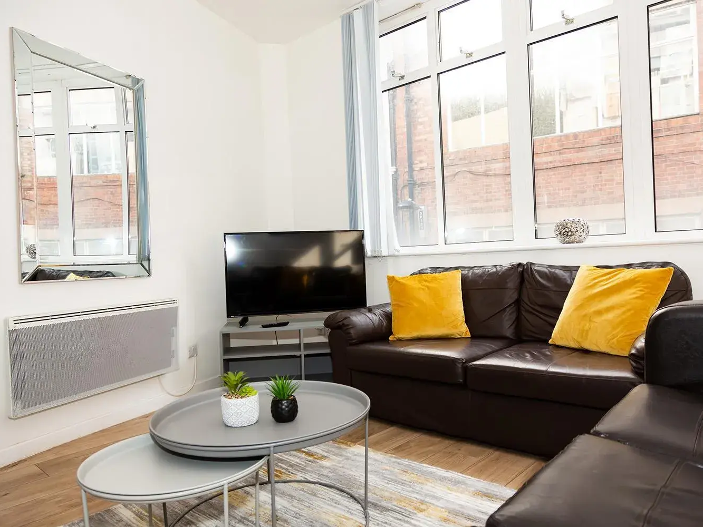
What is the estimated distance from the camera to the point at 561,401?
226cm

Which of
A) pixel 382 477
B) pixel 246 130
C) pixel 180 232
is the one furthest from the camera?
pixel 246 130

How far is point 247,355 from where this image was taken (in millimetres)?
3741

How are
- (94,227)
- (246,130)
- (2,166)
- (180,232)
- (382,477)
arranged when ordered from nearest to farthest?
(382,477)
(2,166)
(94,227)
(180,232)
(246,130)

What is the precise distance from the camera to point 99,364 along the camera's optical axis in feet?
10.1

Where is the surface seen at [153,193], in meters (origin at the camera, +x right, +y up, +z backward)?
(-1.40, 0.50, -3.59)

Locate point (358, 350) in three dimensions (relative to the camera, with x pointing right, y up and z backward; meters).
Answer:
(0.04, -0.53, -3.09)

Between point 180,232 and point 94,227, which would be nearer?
point 94,227

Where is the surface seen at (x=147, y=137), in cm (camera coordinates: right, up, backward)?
(-142, 88, -355)

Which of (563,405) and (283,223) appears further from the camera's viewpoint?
(283,223)

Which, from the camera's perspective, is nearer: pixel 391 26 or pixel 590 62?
pixel 590 62

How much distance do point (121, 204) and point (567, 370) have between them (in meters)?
2.85

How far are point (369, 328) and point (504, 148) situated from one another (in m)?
1.73

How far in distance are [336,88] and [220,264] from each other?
1869mm

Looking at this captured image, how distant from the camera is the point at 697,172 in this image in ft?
9.75

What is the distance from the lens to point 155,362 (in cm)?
348

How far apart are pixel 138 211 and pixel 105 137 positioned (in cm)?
51

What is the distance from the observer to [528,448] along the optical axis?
241 centimetres

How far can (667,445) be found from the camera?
1.21 meters

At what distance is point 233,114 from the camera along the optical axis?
4455mm

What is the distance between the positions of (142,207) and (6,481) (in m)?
1.78

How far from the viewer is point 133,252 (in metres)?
3.40

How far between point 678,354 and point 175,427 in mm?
1723
